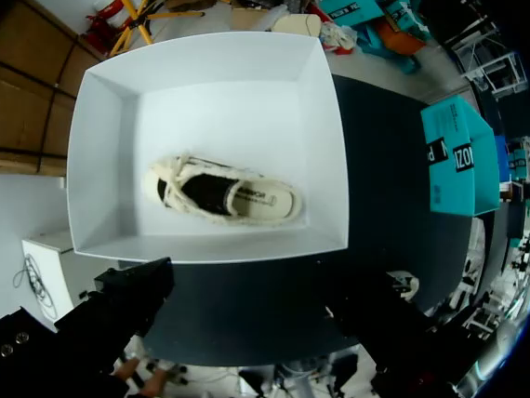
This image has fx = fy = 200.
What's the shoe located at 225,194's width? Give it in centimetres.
About 8.1 cm.
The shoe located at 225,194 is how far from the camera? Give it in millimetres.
Approximately 267 mm.
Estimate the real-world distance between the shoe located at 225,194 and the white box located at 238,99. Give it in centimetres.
Roughly 19.5 cm.
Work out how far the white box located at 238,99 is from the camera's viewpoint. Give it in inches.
Looks like 13.4 in.
